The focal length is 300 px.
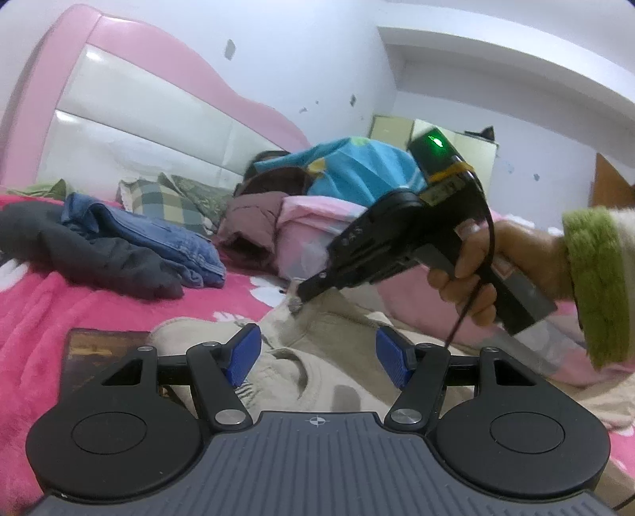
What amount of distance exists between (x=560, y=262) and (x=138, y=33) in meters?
1.04

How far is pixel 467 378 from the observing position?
0.09 m

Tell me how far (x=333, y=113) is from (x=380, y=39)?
3.581 feet

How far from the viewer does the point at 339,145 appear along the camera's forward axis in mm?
677

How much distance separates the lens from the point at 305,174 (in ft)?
2.29

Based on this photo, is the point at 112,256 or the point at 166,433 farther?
the point at 112,256

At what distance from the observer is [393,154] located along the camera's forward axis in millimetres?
578

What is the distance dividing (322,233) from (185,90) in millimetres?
718

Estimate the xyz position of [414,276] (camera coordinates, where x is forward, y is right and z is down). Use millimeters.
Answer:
(436, 144, 26)

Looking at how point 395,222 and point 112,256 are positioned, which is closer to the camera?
point 395,222

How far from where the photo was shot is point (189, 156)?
86.3 centimetres

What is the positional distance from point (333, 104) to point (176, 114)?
47.97 inches

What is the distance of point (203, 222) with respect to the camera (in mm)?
731

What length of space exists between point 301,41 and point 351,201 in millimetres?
1255

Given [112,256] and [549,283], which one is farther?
[112,256]

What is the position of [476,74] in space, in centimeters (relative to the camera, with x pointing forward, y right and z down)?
(227.3, 158.7, -186.6)

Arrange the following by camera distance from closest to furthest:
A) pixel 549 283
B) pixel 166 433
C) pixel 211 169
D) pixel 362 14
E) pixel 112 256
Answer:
pixel 166 433 → pixel 549 283 → pixel 112 256 → pixel 211 169 → pixel 362 14

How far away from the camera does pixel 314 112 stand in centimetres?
157.5

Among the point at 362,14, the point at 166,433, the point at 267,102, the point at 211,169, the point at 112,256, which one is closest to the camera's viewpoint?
the point at 166,433

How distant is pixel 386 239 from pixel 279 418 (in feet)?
0.61

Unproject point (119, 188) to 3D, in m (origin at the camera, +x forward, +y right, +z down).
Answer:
(0.642, -0.525, -0.187)

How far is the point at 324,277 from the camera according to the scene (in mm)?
248

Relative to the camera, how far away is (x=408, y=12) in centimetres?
180.0
